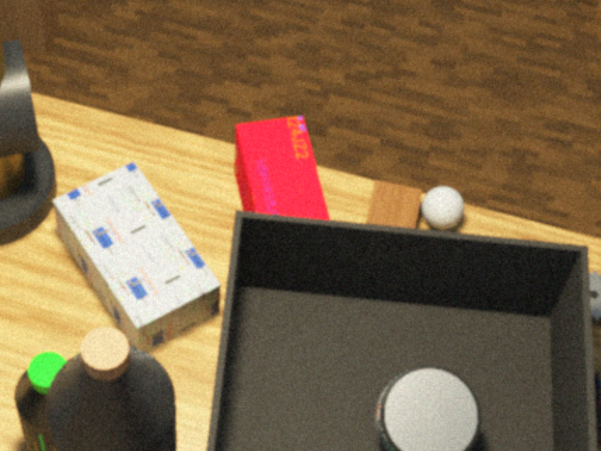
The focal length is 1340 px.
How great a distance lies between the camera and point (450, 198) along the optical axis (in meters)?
1.252

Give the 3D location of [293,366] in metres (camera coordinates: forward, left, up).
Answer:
(1.187, 0.006, -0.125)

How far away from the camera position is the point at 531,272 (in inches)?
45.98

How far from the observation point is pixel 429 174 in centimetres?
232.8

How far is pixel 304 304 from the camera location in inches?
48.09

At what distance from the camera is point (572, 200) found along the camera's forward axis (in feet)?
7.604

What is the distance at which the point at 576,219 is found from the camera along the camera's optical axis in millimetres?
2298

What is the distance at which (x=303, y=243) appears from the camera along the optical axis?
1156 millimetres

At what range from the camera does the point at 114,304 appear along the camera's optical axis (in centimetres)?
117.6

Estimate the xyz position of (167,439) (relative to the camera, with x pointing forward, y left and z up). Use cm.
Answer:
(91.0, 9.1, -14.6)

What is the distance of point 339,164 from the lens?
7.633 feet
